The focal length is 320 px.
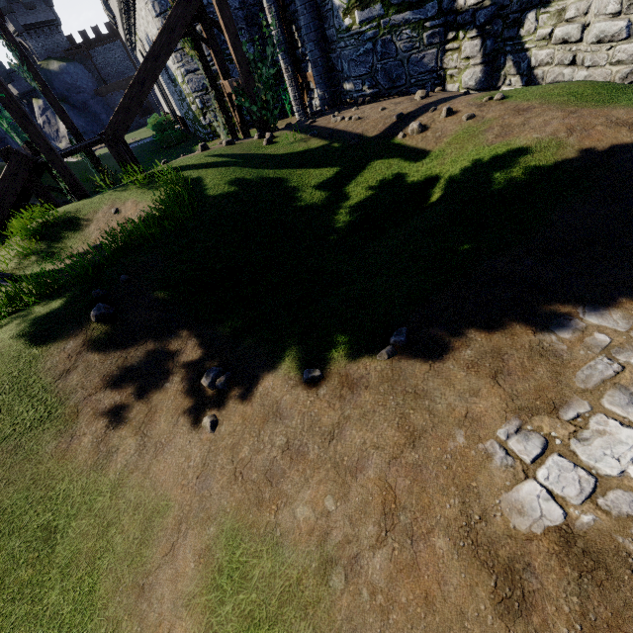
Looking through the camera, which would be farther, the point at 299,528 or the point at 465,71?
the point at 465,71

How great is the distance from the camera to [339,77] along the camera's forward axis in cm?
1155

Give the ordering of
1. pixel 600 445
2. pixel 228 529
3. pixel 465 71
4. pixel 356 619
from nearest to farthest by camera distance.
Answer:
pixel 356 619 → pixel 600 445 → pixel 228 529 → pixel 465 71

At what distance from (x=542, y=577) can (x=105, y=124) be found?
203 ft

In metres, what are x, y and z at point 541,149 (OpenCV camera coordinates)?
(3.52, -2.61, 4.95)

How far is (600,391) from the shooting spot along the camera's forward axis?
243cm

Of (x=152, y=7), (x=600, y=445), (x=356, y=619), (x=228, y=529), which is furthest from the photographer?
(x=152, y=7)

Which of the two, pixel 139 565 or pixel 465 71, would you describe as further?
pixel 465 71

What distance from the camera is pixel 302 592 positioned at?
7.13 feet

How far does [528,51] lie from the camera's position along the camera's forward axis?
777cm

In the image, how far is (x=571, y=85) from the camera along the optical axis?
19.5 ft

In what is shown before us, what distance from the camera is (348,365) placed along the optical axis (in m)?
3.37

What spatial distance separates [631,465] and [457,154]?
5562 mm

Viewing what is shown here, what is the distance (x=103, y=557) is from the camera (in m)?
2.86

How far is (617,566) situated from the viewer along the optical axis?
178 cm

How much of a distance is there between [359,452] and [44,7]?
69.1m

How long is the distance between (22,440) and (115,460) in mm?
1330

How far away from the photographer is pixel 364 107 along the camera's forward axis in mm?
9367

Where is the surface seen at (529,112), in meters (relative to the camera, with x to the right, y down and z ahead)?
(3.82, -3.67, 5.68)

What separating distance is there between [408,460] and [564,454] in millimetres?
1055

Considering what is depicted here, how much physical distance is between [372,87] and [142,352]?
36.8 ft

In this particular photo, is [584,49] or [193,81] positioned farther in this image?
[193,81]

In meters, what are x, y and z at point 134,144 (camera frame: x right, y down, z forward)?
(-18.56, -17.45, 32.19)
